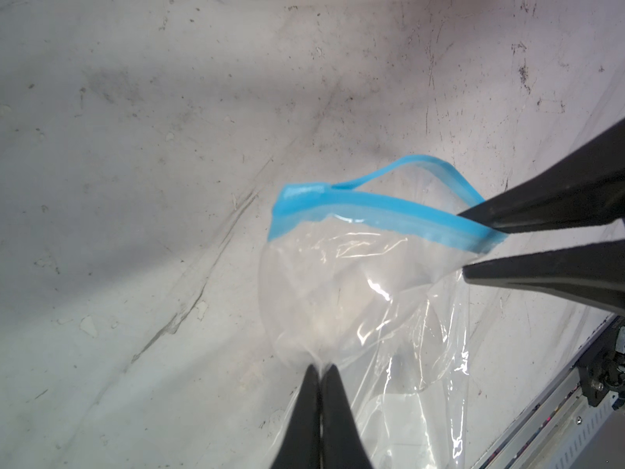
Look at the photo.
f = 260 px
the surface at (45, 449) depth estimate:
14.6 cm
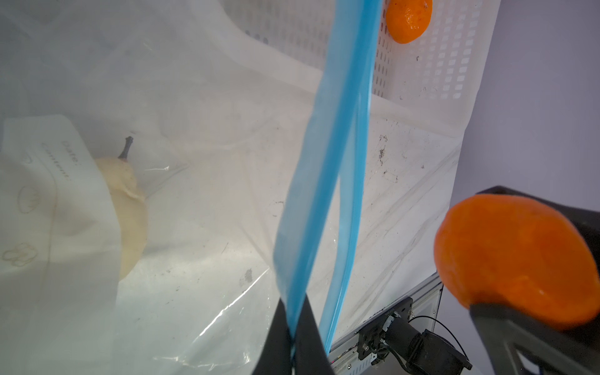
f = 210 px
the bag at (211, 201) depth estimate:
21.6 cm
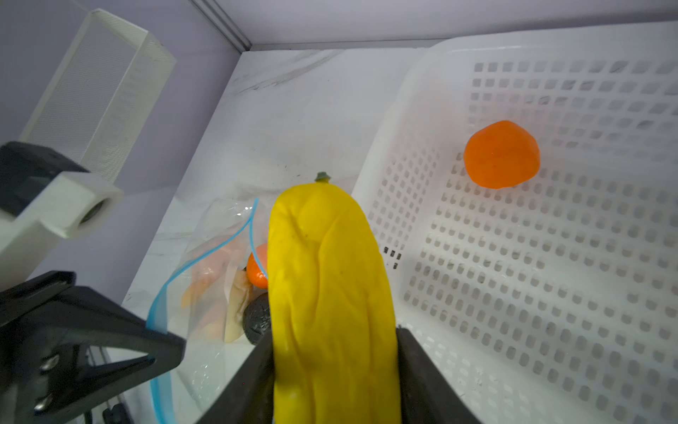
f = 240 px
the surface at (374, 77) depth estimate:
37.0 cm
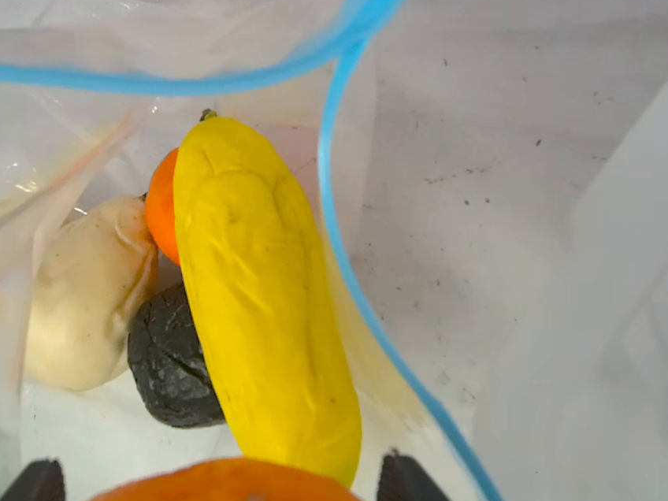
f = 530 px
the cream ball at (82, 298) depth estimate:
20.8 cm
